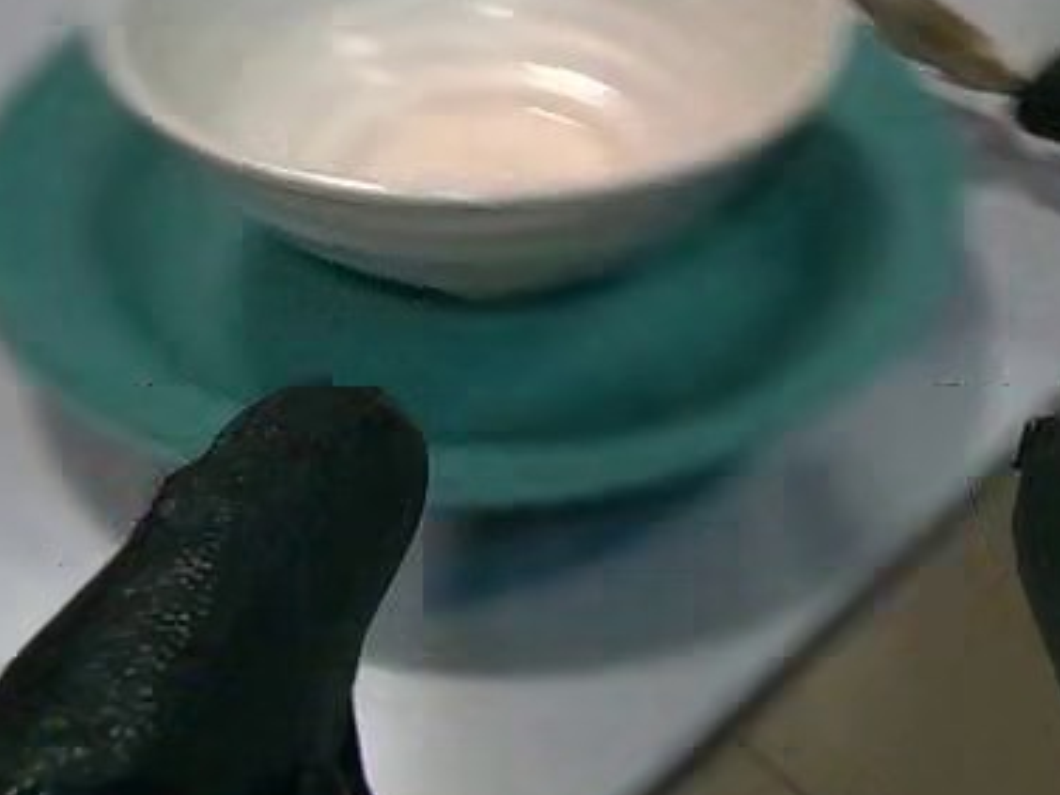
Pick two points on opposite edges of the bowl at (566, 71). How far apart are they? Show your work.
Real size ≈ 14.0 cm
Edges: (102, 71), (838, 71)
Apparent size = 838 - 102 = 736 px
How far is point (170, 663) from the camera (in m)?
0.062
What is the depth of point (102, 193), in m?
0.252
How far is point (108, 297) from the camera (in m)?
0.227
